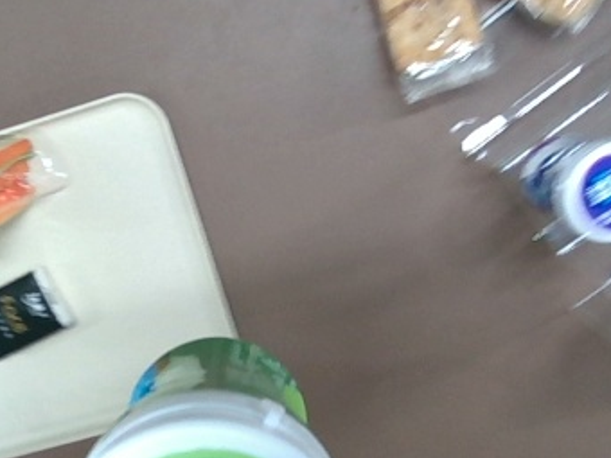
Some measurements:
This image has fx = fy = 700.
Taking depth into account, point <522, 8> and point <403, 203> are 0.17m apart.
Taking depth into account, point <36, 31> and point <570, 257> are 0.46m apart.
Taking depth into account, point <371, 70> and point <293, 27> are 0.07m apart.
